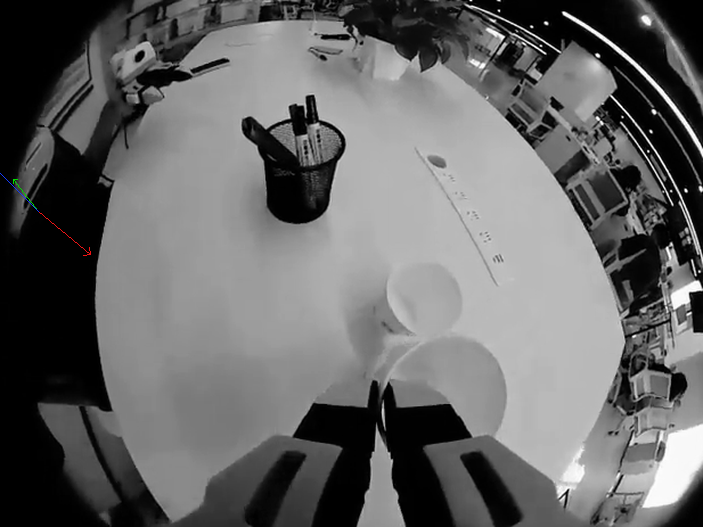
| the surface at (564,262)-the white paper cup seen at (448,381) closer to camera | The white paper cup seen at (448,381) |
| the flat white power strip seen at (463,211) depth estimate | 14.2 inches |
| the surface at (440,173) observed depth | 15.4 inches |
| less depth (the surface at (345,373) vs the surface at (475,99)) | The surface at (345,373) |
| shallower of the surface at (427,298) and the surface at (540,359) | The surface at (427,298) |
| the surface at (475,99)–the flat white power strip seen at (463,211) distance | 27.7 inches |
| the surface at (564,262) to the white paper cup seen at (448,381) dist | 20.0 inches |
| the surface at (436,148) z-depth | 16.7 inches |
